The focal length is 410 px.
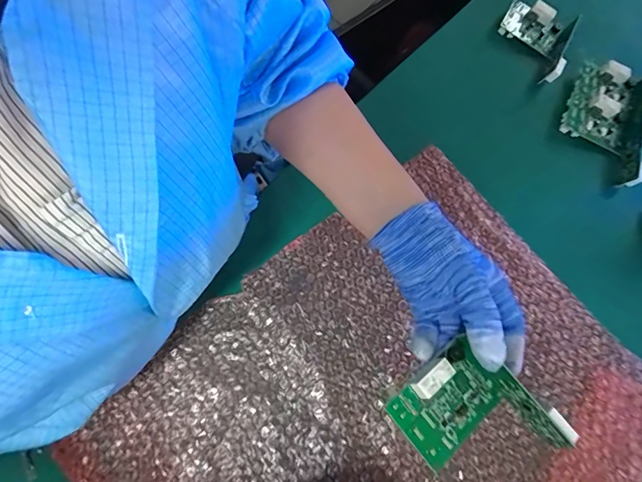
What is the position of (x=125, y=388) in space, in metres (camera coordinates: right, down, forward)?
(-0.181, 0.136, 0.388)

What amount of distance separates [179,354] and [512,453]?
32.7cm

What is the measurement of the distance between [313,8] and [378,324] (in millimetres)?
289

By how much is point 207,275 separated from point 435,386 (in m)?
0.176

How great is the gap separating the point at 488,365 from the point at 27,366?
0.265 metres

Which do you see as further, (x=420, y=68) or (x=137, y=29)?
(x=420, y=68)

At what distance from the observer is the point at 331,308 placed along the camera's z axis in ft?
1.366

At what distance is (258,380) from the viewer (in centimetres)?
39.5

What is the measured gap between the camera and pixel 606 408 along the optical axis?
0.385 metres

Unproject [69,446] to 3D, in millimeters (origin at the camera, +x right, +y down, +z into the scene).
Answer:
(-221, 181, 370)

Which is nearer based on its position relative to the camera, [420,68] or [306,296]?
[306,296]

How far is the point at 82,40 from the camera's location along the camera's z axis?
15.9 cm

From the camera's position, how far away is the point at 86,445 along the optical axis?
0.372 meters

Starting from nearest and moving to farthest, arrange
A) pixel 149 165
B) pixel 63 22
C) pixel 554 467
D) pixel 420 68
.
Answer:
pixel 63 22
pixel 149 165
pixel 554 467
pixel 420 68

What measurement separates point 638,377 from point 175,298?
0.430m

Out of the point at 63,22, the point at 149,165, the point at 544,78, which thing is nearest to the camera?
the point at 63,22

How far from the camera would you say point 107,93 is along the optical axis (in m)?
0.168

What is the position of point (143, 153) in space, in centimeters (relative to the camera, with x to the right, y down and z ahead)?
(-7.8, -3.9, 18.2)

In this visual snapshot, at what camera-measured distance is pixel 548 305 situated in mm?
424

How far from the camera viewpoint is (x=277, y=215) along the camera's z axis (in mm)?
473

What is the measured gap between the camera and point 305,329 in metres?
0.408

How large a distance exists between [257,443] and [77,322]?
0.230m

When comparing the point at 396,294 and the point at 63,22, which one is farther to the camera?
the point at 396,294
